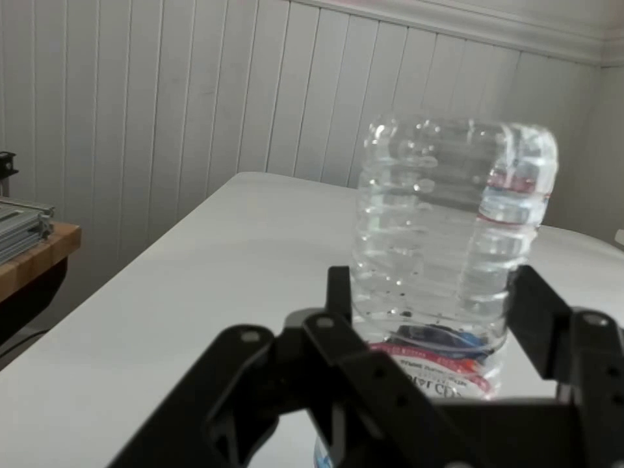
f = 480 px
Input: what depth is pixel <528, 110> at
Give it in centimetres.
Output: 135.6cm
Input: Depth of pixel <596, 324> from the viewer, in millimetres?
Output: 116mm
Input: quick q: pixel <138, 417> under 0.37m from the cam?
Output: yes
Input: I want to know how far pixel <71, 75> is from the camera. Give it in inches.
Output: 52.5in
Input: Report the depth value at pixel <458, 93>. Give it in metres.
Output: 1.343m
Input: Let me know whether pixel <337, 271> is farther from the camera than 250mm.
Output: no
